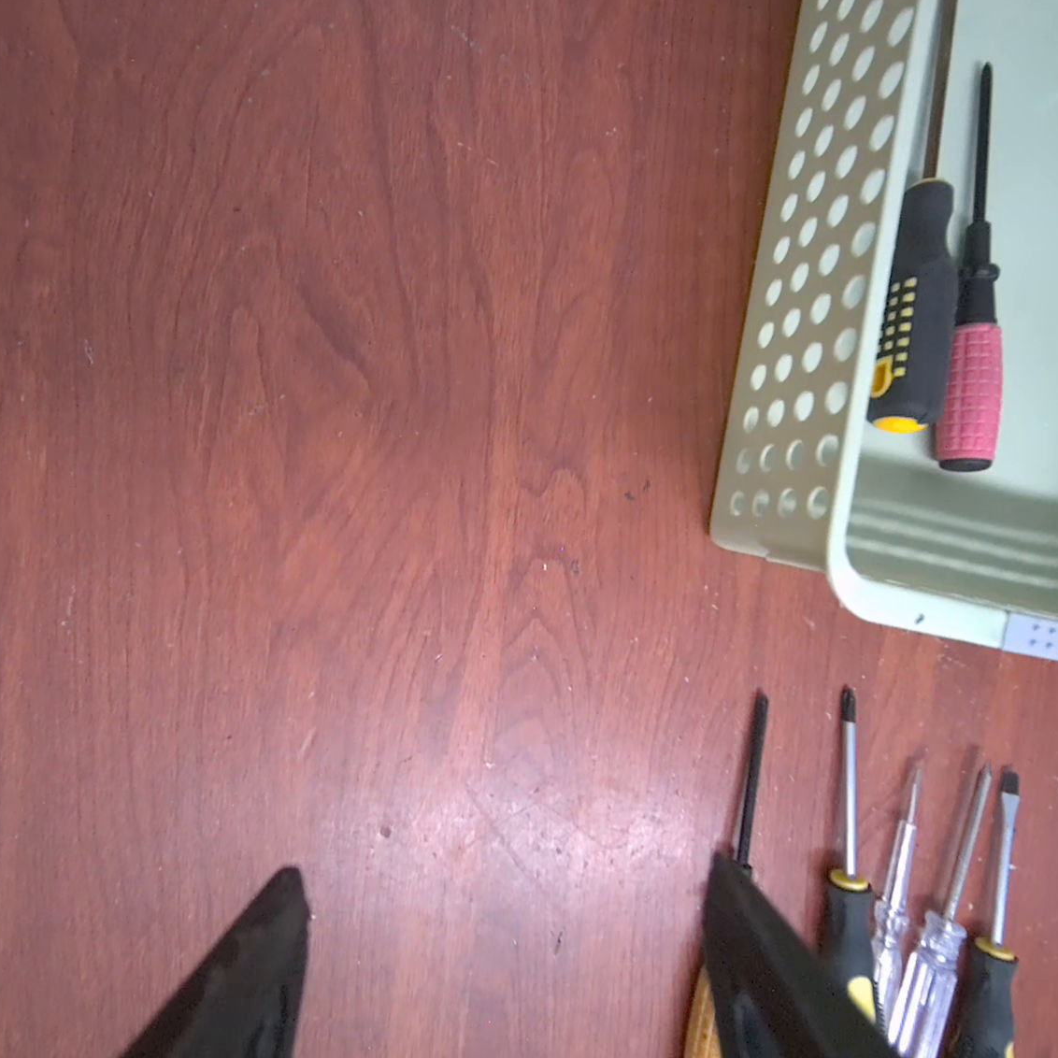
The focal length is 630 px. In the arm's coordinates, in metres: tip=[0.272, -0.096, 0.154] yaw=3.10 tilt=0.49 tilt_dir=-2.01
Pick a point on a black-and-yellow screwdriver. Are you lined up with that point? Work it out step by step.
Black-and-yellow screwdriver: pixel (846, 946)
Spot straight below the gripper: (426, 667)
Gap right in the image ~ 0.173 m
Gap up in the image ~ -0.116 m
Image right, in the arm's axes = (cos(yaw), sin(yaw)) = (cos(3.10), sin(3.10)) = (-0.999, 0.042)
Image up, in the arm's axes = (-sin(yaw), cos(yaw)) = (-0.042, -0.999)
Move = gap right * image right + gap up * image up = 0.173 * (-0.999, 0.042) + (-0.116) * (-0.042, -0.999) = (-0.168, 0.123) m
New position = tip + move = (0.272, -0.096) + (-0.168, 0.123) = (0.104, 0.027) m
Distance to move = sqrt((-0.168)**2 + 0.123**2) = 0.208 m
Lined up (within 0.02 m)? 0.208 >= 0.02, so no
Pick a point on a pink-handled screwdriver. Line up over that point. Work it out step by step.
Pink-handled screwdriver: pixel (977, 350)
Spot straight below the gripper: (426, 667)
Gap right in the image ~ 0.224 m
Gap up in the image ~ 0.116 m
Image right, in the arm's axes = (cos(yaw), sin(yaw)) = (cos(3.10), sin(3.10)) = (-0.999, 0.042)
Image up, in the arm's axes = (-sin(yaw), cos(yaw)) = (-0.042, -0.999)
Move = gap right * image right + gap up * image up = 0.224 * (-0.999, 0.042) + 0.116 * (-0.042, -0.999) = (-0.229, -0.106) m
New position = tip + move = (0.272, -0.096) + (-0.229, -0.106) = (0.043, -0.202) m
Distance to move = sqrt((-0.229)**2 + (-0.106)**2) = 0.252 m
Lined up already (within 0.02 m)? 0.252 >= 0.02, so no
